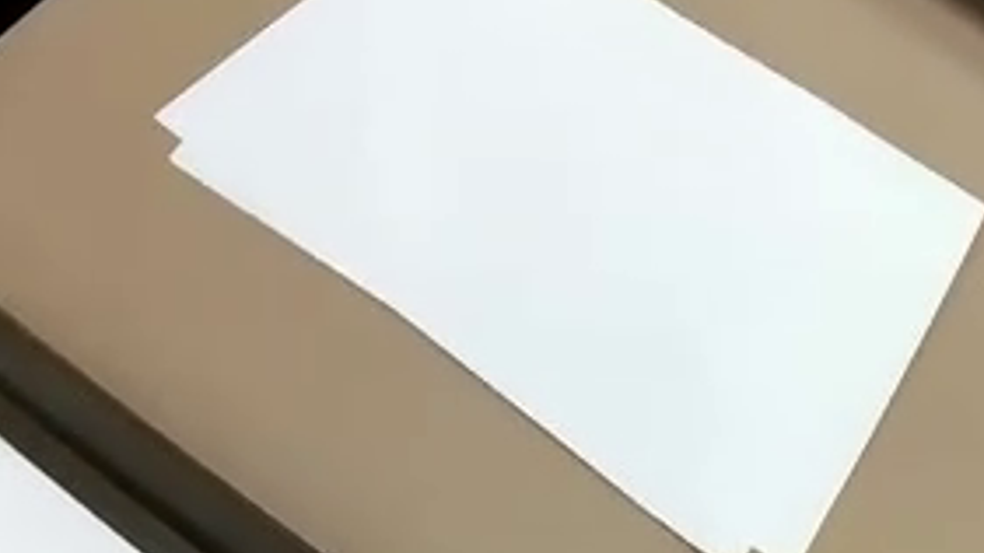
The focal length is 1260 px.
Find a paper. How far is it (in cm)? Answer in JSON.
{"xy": [691, 267], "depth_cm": 51.6}
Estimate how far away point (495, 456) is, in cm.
46.6
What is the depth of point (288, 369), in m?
0.463
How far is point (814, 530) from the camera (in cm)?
48.2
